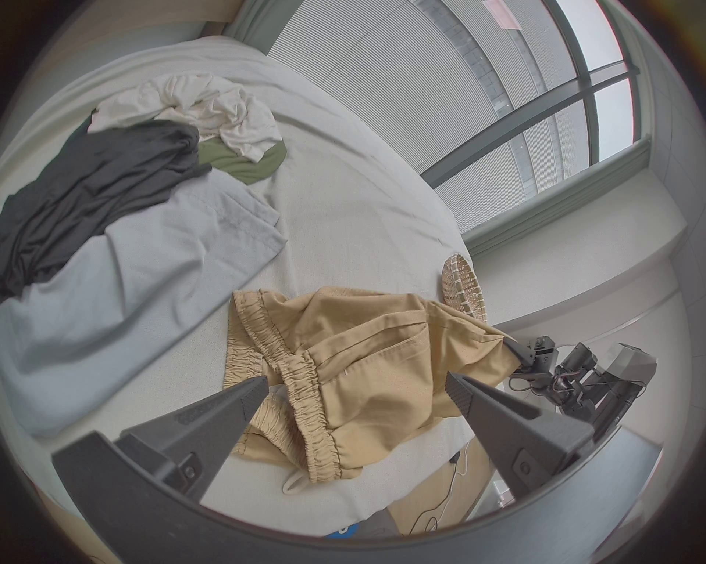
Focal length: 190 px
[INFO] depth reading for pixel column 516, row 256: 154.6cm.
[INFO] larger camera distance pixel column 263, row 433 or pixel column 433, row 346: Pixel column 433, row 346.
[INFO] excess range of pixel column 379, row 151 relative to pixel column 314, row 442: 61.5cm.
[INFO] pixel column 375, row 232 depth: 43.7cm.
